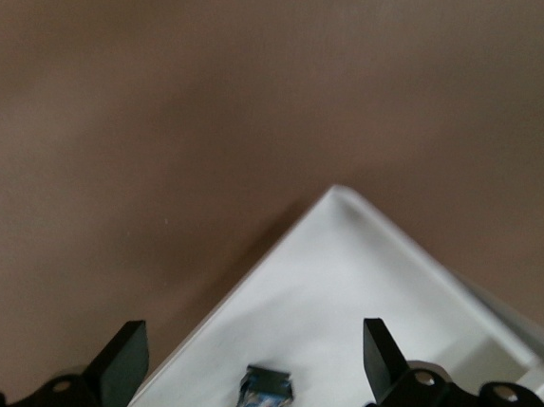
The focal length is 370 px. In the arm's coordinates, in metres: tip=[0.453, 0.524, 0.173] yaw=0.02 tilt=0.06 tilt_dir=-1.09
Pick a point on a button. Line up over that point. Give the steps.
Button: pixel (265, 395)
Where the gripper would land: (260, 227)
Error right in the picture ≈ 0.002 m
Error up in the picture ≈ -0.106 m
Picture right, in the arm's axes = (cos(yaw), sin(yaw)) = (cos(0.02), sin(0.02)) = (1.000, 0.020)
Picture up, in the arm's axes = (-sin(yaw), cos(yaw)) = (-0.020, 1.000)
Move = error right * picture right + error up * picture up = 0.002 * (1.000, 0.020) + (-0.106) * (-0.020, 1.000) = (0.004, -0.106) m
New position = tip + move = (0.453, 0.524) + (0.004, -0.106) = (0.457, 0.418) m
Distance to move = sqrt(0.004^2 + (-0.106)^2) = 0.106 m
Lined up before the move (within 0.02 m)? 0.106 >= 0.02, so no
